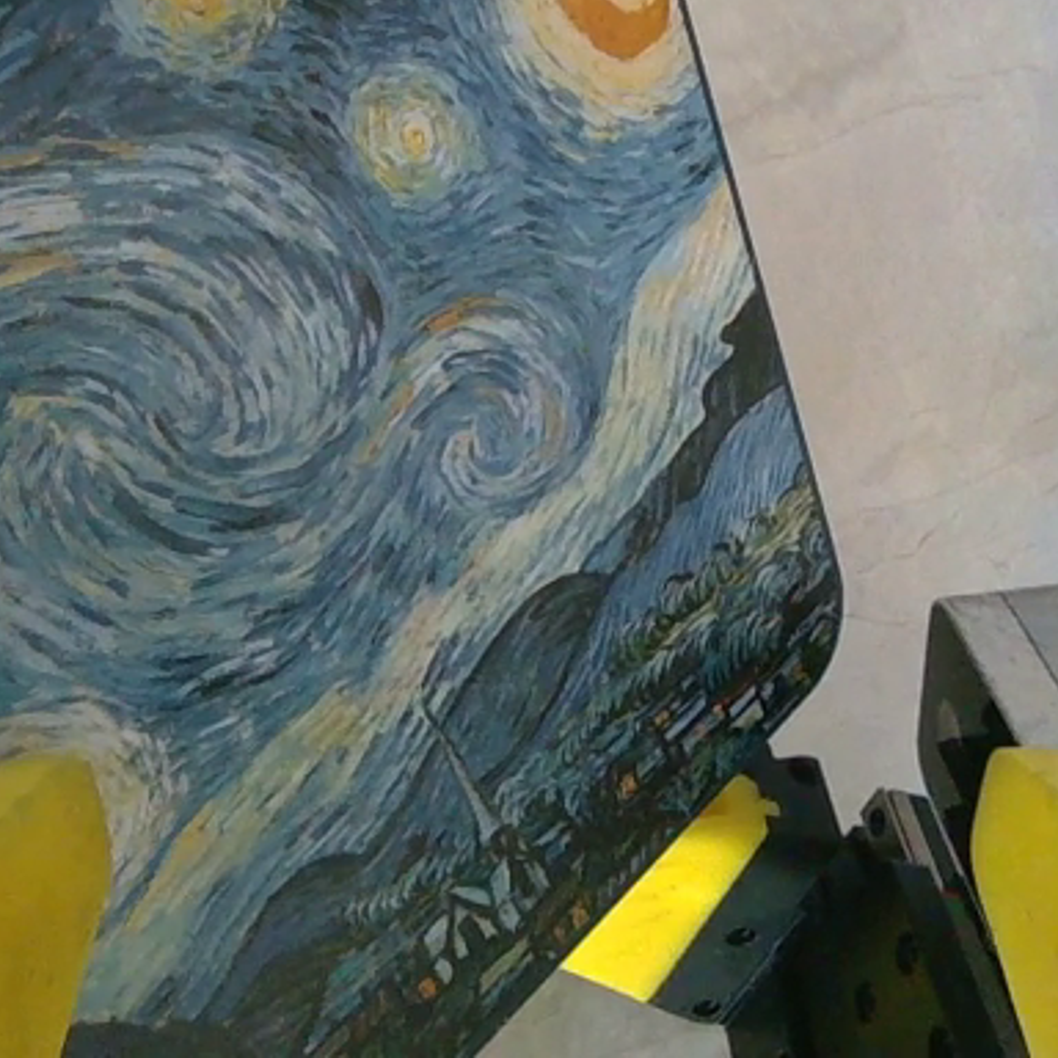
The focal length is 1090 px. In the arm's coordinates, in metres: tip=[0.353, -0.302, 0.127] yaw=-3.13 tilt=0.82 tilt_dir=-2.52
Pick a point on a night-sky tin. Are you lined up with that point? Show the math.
Night-sky tin: at (216, 425)
Going straight down, the gripper lands at: (348, 724)
Error right in the picture ≈ -0.015 m
Error up in the picture ≈ 0.032 m
Picture right, in the arm's axes = (cos(yaw), sin(yaw)) = (cos(-3.13), sin(-3.13)) = (-1.000, -0.012)
Picture up, in the arm's axes = (-sin(yaw), cos(yaw)) = (0.012, -1.000)
Move = error right × picture right + error up × picture up = -0.015 × (-1.000, -0.012) + 0.032 × (0.012, -1.000) = (0.015, -0.032) m
Target = tip + move = (0.353, -0.302) + (0.015, -0.032) = (0.368, -0.334) m
Length of the move = √(0.015² + (-0.032)²) = 0.035 m
Lined up (within 0.02 m)? 0.035 ≥ 0.02, so no
